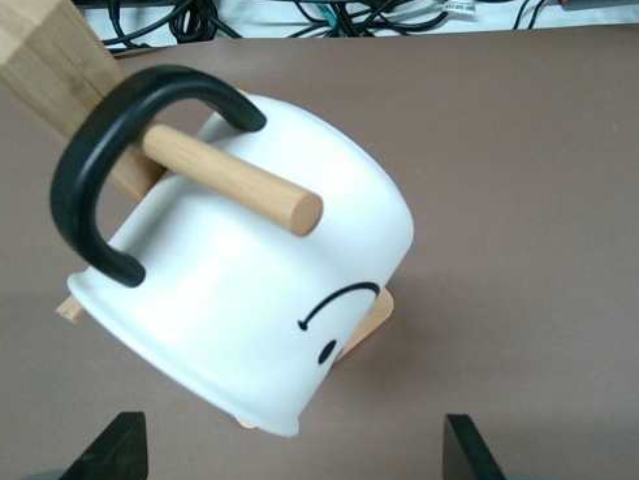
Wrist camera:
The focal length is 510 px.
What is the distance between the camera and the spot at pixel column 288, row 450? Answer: About 15.8 inches
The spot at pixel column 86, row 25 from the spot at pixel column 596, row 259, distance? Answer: About 16.8 inches
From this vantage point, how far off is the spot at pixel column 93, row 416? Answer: About 16.7 inches
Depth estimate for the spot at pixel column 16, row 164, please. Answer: About 19.9 inches
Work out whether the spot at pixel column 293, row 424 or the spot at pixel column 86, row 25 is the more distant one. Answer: The spot at pixel column 293, row 424
